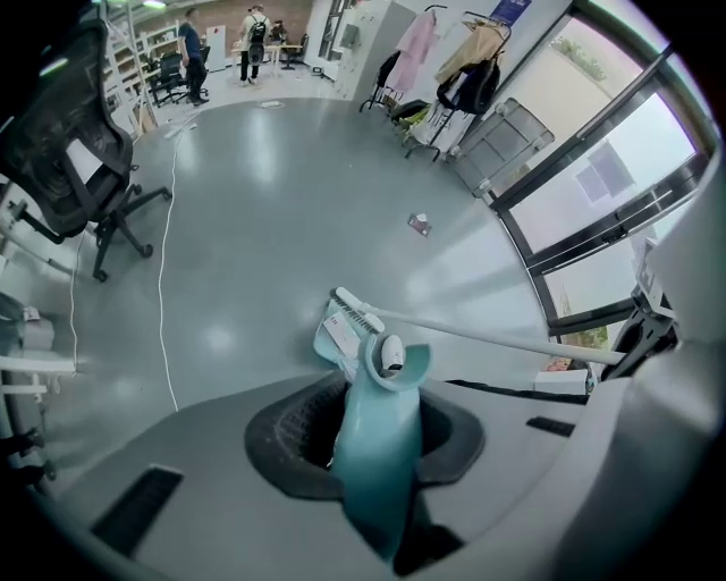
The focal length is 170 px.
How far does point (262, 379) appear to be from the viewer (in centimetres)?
59.9

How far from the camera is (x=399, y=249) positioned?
1.022 meters

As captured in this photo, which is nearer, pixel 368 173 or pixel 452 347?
pixel 452 347

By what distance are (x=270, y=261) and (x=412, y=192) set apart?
1183 millimetres

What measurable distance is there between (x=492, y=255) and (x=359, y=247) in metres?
1.349

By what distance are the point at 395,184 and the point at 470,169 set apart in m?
1.207

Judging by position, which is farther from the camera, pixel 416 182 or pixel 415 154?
pixel 415 154

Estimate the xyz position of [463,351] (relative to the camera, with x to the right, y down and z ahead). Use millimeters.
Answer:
(629, 387, 945)

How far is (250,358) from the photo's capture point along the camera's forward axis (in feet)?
1.998

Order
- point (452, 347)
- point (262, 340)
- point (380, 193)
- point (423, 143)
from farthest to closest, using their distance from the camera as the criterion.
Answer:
1. point (423, 143)
2. point (380, 193)
3. point (452, 347)
4. point (262, 340)

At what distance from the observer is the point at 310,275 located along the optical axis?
2.631 ft

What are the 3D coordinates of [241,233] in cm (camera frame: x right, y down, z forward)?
(-62.3, -28.9, 74.9)

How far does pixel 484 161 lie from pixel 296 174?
2.002 m

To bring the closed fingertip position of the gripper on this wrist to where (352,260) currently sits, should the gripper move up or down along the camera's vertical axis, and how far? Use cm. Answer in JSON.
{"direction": "up", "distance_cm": 20.7}

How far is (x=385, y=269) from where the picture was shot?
942mm

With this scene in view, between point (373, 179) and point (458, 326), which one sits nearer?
point (458, 326)

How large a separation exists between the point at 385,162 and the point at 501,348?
1.819 metres

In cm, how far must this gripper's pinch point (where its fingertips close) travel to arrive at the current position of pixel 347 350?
63.5

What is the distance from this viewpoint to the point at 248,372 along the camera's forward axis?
589mm

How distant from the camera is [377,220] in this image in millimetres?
1039

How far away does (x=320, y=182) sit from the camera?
1001mm

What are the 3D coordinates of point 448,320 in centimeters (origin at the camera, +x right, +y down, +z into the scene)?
(52.9, 19.2, 97.8)

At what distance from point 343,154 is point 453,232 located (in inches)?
42.91

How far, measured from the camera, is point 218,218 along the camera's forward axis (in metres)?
0.728

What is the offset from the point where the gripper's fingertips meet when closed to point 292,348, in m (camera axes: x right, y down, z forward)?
(-0.307, 0.200, 0.566)

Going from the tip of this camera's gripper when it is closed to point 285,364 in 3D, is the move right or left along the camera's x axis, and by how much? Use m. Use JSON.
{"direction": "left", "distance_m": 0.330}

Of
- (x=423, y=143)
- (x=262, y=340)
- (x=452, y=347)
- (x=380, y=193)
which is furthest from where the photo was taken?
(x=423, y=143)
